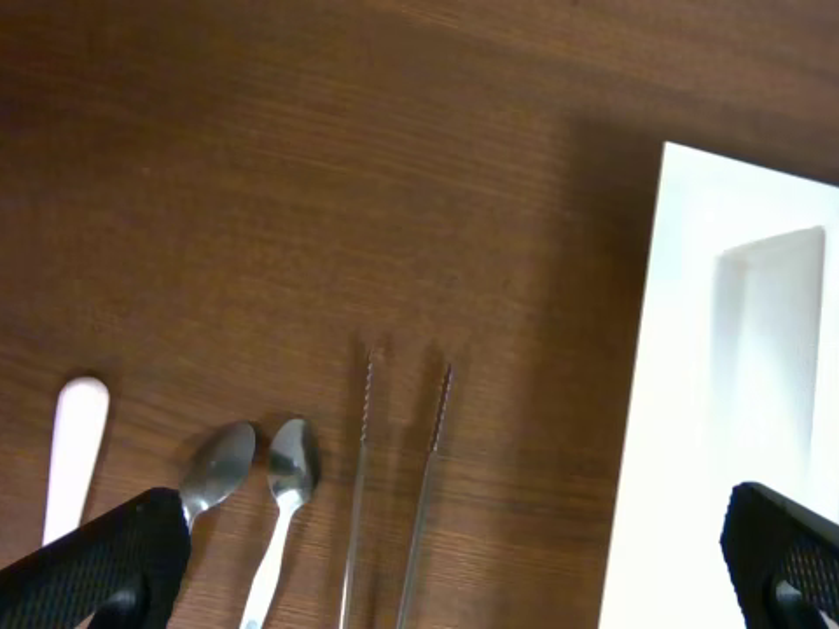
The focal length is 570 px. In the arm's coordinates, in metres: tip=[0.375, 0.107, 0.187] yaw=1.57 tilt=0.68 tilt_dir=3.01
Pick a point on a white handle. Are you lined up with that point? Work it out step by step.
White handle: at (83, 399)
Where the gripper would land, going straight down: (415, 466)
Offset right in the image ≈ -0.160 m
Offset up in the image ≈ 0.030 m
Image right, in the arm's axes = (cos(yaw), sin(yaw)) = (cos(1.57), sin(1.57)) = (0.001, 1.000)
Image up, in the arm's axes = (-sin(yaw), cos(yaw)) = (-1.000, 0.001)
Move = offset right × image right + offset up × image up = -0.160 × (0.001, 1.000) + 0.030 × (-1.000, 0.001) = (-0.030, -0.160) m
Target = tip + move = (0.375, 0.107) + (-0.030, -0.160) = (0.345, -0.053) m
Distance to move = √((-0.030)² + (-0.160)²) = 0.163 m
Lined up (within 0.02 m)? 0.163 ≥ 0.02, so no
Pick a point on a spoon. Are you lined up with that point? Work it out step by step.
Spoon: at (215, 477)
Where the gripper would land, going straight down: (415, 466)
Offset right in the image ≈ -0.093 m
Offset up in the image ≈ -0.005 m
Image right, in the arm's axes = (cos(yaw), sin(yaw)) = (cos(1.57), sin(1.57)) = (0.001, 1.000)
Image up, in the arm's axes = (-sin(yaw), cos(yaw)) = (-1.000, 0.001)
Move = offset right × image right + offset up × image up = -0.093 × (0.001, 1.000) + (-0.005) × (-1.000, 0.001) = (0.005, -0.093) m
Target = tip + move = (0.375, 0.107) + (0.005, -0.093) = (0.380, 0.014) m
Distance to move = √(0.005² + (-0.093)²) = 0.093 m
Lined up (within 0.02 m)? 0.093 ≥ 0.02, so no
